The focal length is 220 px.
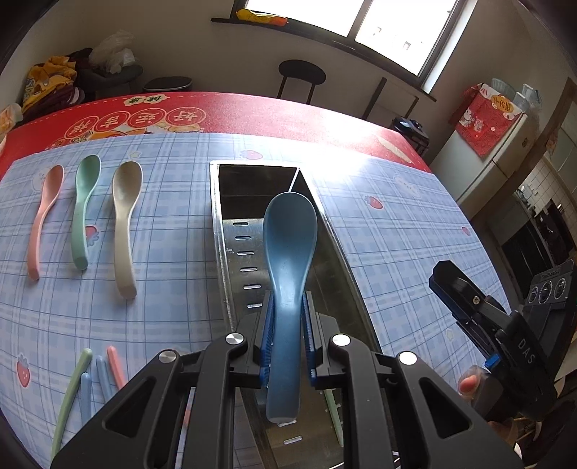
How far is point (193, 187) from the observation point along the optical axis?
0.219 metres

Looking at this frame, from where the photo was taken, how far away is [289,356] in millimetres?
92

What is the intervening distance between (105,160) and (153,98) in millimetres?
231

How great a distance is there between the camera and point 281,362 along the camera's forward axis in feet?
0.293

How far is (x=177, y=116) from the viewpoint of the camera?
0.301 m

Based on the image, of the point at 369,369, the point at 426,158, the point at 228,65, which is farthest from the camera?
the point at 426,158

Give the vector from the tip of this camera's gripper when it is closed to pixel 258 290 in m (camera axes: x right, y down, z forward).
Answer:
(-0.022, 0.006, 0.044)

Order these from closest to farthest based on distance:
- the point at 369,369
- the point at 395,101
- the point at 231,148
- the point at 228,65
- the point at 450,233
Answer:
the point at 369,369 < the point at 231,148 < the point at 450,233 < the point at 228,65 < the point at 395,101

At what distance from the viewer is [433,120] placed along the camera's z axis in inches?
51.16

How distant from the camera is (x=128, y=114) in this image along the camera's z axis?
0.910 feet

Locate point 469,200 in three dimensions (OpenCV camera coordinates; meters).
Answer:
(1.410, -0.305, 1.261)

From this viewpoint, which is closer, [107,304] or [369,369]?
[369,369]

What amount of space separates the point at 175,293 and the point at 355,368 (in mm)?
142

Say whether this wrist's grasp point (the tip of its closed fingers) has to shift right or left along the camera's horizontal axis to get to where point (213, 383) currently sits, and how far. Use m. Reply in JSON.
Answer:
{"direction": "left", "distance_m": 0.022}

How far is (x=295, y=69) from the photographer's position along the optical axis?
0.874m

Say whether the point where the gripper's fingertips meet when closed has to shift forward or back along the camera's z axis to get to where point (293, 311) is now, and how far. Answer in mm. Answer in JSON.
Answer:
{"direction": "back", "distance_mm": 20}

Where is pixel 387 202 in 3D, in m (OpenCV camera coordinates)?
(0.153, -0.056, 0.309)

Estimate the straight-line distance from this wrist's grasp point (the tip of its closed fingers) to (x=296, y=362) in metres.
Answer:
0.046

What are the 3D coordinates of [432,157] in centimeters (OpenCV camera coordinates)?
(132.6, -75.5, 160.5)

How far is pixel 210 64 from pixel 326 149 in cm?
95.8

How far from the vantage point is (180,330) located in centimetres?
13.8

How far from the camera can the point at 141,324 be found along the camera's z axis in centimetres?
13.0

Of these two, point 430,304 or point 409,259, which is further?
point 409,259

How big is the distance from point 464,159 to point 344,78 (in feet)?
3.531

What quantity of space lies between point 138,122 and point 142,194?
192 millimetres

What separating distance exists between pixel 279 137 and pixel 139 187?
0.230m

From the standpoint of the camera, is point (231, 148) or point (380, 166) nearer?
point (231, 148)
